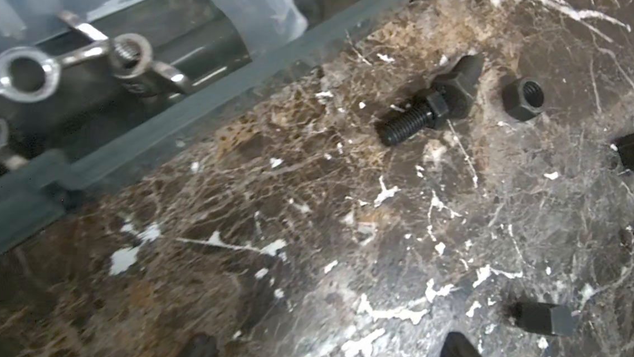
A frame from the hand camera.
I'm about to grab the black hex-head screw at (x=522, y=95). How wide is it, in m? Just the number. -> 0.024
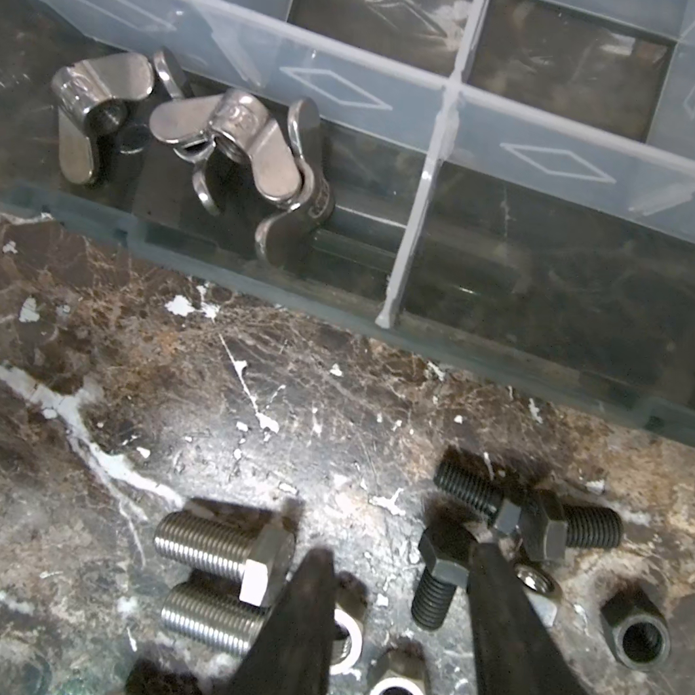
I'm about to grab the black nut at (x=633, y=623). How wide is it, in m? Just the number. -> 0.022
